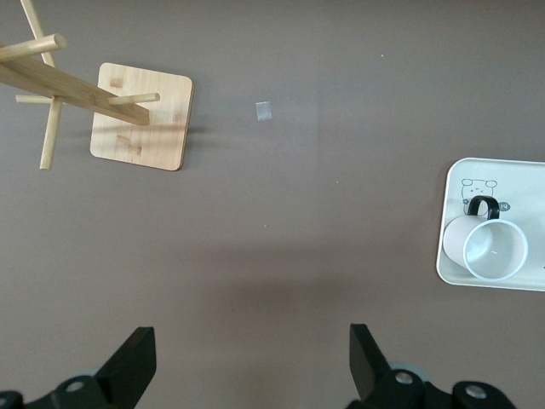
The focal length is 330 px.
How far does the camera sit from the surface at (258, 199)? Approximately 575 millimetres.
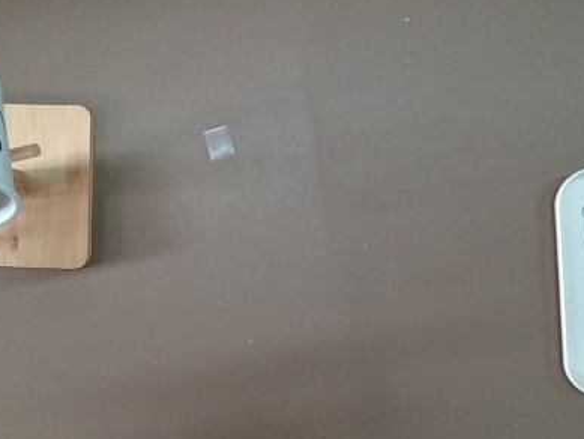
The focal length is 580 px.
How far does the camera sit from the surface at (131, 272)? Approximately 566 millimetres.
